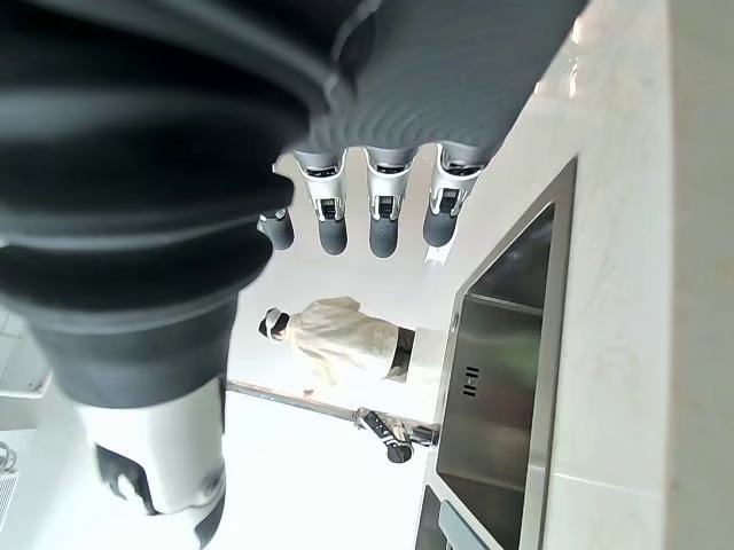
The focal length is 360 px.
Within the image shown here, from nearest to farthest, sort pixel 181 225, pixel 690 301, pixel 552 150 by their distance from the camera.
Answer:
pixel 181 225, pixel 690 301, pixel 552 150

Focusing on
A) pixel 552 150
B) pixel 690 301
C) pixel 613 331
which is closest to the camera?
pixel 690 301

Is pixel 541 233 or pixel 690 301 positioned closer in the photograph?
pixel 690 301

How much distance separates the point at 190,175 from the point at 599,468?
0.771ft

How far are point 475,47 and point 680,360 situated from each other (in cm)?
16.3

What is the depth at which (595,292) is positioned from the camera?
22.4cm

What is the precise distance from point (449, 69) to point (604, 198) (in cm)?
22.1

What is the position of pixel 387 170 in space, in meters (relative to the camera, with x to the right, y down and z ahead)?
(0.015, -0.049, 0.138)

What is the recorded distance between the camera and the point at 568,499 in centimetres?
21.1

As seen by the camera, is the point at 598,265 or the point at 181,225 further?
the point at 598,265

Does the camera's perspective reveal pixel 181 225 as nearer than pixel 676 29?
Yes

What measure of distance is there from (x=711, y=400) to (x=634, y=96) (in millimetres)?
183

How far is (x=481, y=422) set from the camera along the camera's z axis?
0.565 meters

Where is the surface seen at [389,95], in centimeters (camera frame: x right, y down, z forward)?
(0.9, -4.3, 7.7)

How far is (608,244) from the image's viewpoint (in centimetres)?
22.0

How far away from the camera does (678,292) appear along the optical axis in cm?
15.8

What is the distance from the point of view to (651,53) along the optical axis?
204 mm

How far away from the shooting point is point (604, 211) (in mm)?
232

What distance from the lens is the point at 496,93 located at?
7.9cm

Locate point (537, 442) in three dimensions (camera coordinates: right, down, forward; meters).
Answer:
(0.136, 0.105, 0.260)

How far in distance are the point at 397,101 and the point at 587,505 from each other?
226 mm

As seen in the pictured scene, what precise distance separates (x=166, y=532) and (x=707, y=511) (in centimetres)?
19.5

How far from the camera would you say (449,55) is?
6.9 centimetres
